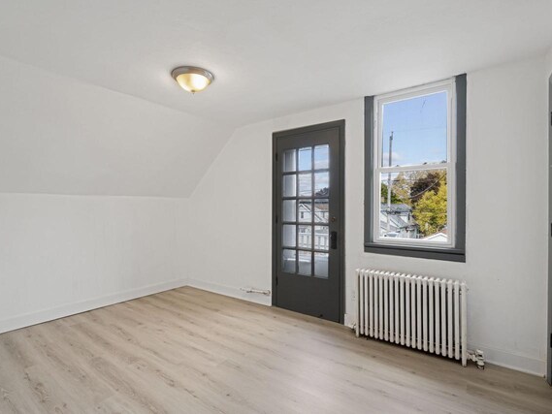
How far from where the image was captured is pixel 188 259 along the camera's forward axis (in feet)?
16.8

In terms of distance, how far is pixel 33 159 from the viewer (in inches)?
125

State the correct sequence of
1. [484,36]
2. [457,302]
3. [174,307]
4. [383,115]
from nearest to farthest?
[484,36], [457,302], [383,115], [174,307]

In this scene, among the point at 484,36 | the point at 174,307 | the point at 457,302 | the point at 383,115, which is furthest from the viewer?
the point at 174,307

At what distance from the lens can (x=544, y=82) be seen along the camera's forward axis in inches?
87.2

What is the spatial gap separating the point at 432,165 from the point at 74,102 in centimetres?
355

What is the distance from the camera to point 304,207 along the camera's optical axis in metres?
3.68

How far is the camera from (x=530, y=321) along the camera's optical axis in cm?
228

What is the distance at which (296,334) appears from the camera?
310 cm

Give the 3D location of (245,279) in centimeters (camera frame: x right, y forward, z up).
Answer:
(-43, 427, -106)

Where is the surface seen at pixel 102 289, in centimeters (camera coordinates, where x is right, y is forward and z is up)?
(-237, 409, -113)

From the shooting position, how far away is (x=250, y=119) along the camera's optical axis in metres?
4.01

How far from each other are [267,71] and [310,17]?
0.80m

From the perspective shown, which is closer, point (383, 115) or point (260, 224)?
point (383, 115)

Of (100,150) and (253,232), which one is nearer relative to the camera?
(100,150)

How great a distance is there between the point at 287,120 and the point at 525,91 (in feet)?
7.97

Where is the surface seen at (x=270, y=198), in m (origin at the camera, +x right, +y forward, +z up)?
(-0.07, 3.99, 0.12)

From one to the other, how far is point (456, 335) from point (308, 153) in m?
2.42

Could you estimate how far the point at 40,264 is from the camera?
141 inches

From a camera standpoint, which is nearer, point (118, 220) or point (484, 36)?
point (484, 36)

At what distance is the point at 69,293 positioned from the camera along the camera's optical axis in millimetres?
3784

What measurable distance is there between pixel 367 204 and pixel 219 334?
211 centimetres

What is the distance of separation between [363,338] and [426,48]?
269 centimetres
